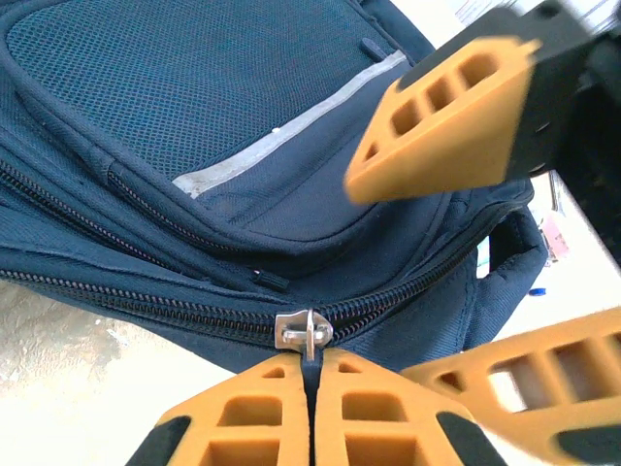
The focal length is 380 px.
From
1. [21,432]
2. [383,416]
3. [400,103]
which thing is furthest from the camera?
[21,432]

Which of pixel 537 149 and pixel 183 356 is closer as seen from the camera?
pixel 537 149

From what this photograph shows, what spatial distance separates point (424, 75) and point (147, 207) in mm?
97

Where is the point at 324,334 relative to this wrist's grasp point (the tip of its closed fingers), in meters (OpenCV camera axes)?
(0.002, -0.010, -0.002)

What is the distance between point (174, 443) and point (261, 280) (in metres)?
0.09

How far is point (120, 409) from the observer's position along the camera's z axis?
0.575ft

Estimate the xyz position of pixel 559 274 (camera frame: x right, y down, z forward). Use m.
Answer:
(0.258, 0.042, 0.386)

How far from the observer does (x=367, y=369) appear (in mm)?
80

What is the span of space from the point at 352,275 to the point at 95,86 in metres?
0.13

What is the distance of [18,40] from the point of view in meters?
0.14

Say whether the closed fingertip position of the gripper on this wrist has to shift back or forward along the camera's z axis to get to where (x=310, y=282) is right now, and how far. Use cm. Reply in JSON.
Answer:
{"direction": "forward", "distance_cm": 6.6}

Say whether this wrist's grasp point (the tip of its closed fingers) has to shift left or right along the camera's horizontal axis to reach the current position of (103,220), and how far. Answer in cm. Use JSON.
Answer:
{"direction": "left", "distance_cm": 6.8}

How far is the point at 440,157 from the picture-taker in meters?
0.11

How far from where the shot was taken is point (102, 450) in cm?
16.7

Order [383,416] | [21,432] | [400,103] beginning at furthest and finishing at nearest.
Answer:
[21,432], [400,103], [383,416]

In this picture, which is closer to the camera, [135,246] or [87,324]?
[135,246]

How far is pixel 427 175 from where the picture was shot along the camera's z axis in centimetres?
12.0

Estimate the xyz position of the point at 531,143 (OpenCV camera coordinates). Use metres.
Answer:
(0.069, -0.028, 0.117)

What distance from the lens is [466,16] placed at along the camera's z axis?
1.749ft

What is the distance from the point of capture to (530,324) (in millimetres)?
338

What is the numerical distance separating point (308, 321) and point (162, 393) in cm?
13.1

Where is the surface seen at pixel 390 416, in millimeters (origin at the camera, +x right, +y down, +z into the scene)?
(16, 35, 71)

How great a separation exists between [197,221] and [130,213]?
22 millimetres

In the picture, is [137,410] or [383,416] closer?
[383,416]

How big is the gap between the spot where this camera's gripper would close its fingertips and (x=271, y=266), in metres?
0.06

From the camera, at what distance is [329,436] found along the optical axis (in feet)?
0.19

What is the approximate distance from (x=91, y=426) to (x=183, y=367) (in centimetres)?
4.5
